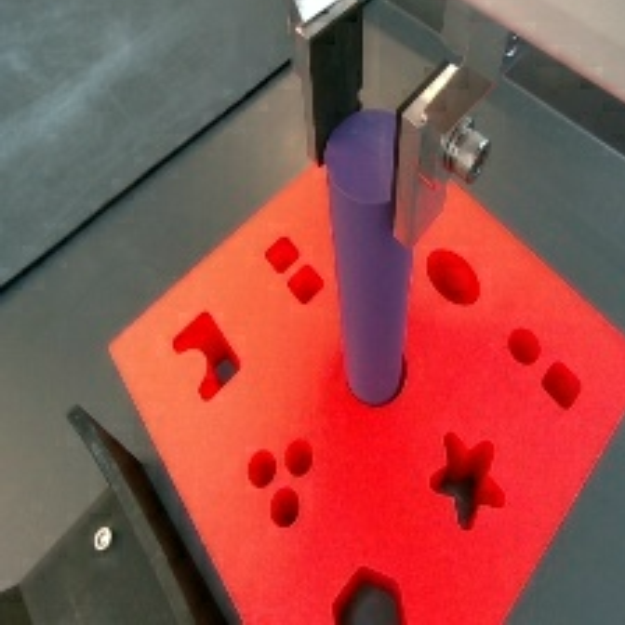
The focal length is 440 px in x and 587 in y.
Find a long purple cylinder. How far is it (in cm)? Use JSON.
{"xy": [372, 266], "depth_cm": 15.6}
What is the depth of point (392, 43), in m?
0.467
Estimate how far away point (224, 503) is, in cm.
22.3
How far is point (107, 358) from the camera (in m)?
0.317
